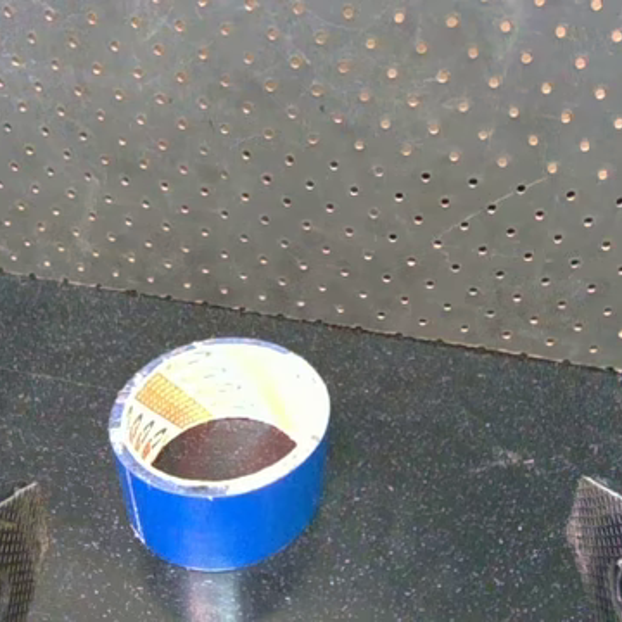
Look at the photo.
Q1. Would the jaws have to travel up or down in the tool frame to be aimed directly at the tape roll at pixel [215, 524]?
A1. down

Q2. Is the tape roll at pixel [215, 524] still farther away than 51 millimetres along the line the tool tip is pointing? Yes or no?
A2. yes

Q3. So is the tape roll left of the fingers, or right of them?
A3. left

